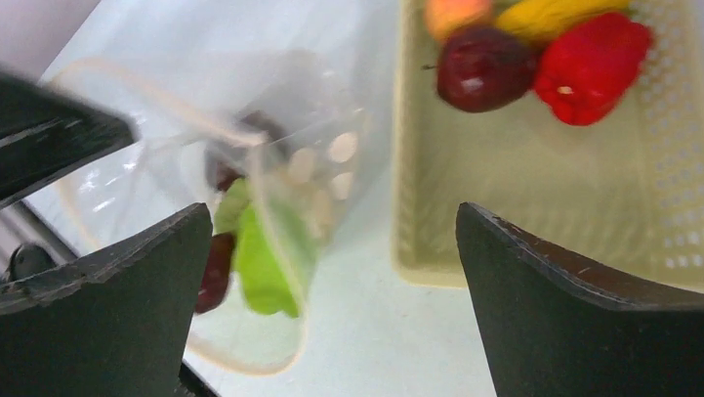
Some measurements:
direction to move the basket seen at (611, 187) to reach the small dark red wrinkled fruit seen at (487, 66), left or right: left
Sliding the basket seen at (611, 187) over to the small dark red wrinkled fruit seen at (487, 66) would move it in the image in this vertical direction: up.
